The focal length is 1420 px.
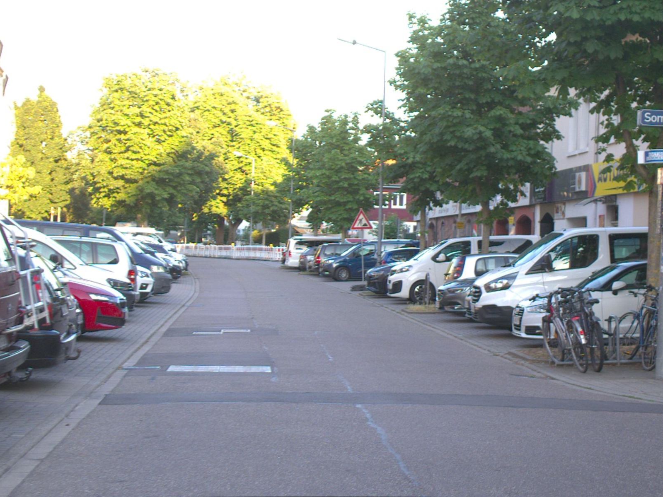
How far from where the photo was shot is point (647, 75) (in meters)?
20.4

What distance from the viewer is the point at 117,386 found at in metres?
16.0

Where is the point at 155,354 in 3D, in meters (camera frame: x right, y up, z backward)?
(-2.58, -1.54, -20.71)

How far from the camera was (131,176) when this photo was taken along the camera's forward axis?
6807 centimetres

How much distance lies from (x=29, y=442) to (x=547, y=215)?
4299 cm

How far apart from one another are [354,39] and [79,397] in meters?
35.2

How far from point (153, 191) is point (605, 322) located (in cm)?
4986

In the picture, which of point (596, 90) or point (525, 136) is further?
point (525, 136)

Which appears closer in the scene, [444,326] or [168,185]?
[444,326]

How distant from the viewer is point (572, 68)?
857 inches

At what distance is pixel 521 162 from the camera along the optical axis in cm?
3406

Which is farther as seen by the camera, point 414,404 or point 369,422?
point 414,404

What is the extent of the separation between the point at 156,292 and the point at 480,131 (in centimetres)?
862

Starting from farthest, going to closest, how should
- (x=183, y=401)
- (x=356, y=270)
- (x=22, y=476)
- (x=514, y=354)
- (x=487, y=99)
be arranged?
(x=356, y=270), (x=487, y=99), (x=514, y=354), (x=183, y=401), (x=22, y=476)

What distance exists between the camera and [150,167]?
6614 cm

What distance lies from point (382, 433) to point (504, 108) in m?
24.5

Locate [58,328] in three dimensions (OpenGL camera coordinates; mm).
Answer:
(-2422, -702, -12571)

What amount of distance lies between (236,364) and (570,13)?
6438mm

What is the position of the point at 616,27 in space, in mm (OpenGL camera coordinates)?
(3848, 2968, -19253)

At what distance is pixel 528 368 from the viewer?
2022 cm

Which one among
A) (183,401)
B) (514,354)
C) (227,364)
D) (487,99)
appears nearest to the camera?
(183,401)

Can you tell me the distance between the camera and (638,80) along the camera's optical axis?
20.6m

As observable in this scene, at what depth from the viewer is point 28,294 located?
1181cm
